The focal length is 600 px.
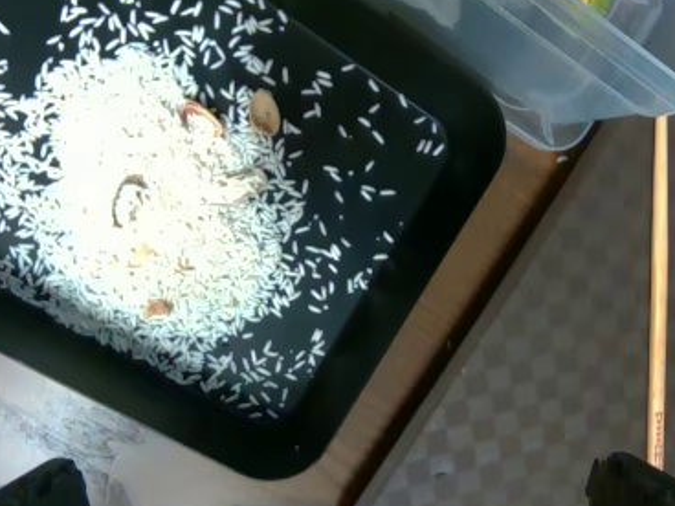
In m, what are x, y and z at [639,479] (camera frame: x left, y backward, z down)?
(-0.042, -0.082, 0.032)

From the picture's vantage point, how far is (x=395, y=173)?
0.279 meters

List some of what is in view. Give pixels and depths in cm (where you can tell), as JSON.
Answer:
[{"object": "black tray", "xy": [450, 165], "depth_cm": 28.1}, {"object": "clear tub", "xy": [624, 74]}]

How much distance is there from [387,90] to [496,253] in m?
0.095

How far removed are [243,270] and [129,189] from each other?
60 mm

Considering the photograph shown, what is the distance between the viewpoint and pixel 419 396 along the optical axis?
0.961 feet

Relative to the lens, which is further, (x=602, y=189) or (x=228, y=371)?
(x=602, y=189)

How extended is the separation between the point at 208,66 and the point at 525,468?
25.0 centimetres

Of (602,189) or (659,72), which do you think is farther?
(602,189)

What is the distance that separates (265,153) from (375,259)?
0.070 m

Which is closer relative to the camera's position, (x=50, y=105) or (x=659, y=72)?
(x=659, y=72)

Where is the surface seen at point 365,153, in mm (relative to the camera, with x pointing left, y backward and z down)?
(-13, -276, -46)

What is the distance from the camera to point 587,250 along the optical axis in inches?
11.86

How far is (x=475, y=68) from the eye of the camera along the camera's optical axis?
10.98 inches

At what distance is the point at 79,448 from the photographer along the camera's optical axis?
0.265 m

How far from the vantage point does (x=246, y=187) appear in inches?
10.49

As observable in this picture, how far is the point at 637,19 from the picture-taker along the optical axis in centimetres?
29.1

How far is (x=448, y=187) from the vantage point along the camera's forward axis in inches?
10.96
